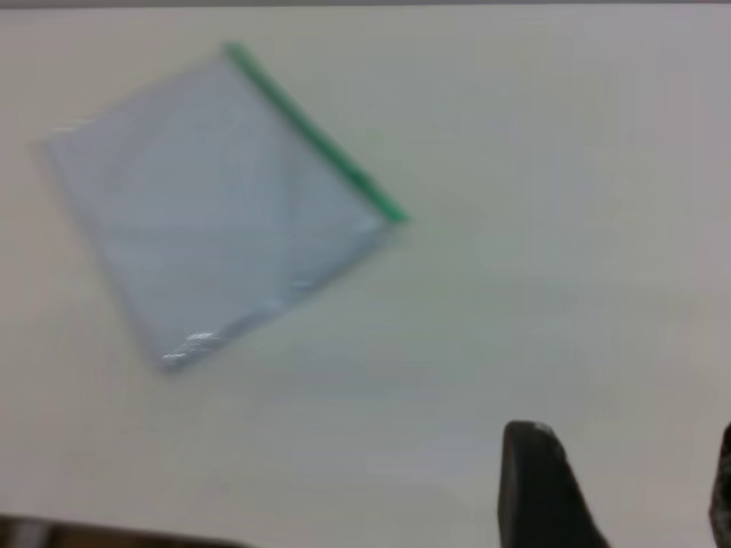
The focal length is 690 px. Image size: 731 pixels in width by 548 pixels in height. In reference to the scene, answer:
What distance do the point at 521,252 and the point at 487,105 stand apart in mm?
168

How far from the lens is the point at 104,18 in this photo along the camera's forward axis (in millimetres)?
784

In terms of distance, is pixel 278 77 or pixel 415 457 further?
pixel 278 77

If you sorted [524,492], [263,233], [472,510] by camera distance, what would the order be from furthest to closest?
[263,233], [472,510], [524,492]

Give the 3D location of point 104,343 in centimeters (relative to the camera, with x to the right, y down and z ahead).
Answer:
(-20.4, 5.1, 56.1)

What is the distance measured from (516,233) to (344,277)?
14.6cm

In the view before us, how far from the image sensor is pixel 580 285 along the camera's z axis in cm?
53.6

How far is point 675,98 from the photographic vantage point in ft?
2.067

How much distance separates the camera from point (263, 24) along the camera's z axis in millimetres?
749

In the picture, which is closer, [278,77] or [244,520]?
[244,520]

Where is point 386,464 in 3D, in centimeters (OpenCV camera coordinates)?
(1.9, 12.7, 47.9)

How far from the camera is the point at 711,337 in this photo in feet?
1.647

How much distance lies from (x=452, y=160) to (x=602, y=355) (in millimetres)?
219

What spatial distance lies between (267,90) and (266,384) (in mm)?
317

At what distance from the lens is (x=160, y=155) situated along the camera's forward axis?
2.173ft

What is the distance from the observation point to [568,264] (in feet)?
1.797

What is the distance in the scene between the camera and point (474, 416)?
490mm

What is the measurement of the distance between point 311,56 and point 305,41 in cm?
2.4

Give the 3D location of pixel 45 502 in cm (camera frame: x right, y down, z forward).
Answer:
(-22.2, 15.8, 49.6)

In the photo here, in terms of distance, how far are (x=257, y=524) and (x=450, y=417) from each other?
5.92 inches

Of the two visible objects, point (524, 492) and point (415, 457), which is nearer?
point (524, 492)

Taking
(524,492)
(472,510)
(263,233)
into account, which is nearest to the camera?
(524,492)

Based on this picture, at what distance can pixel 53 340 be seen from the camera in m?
0.568
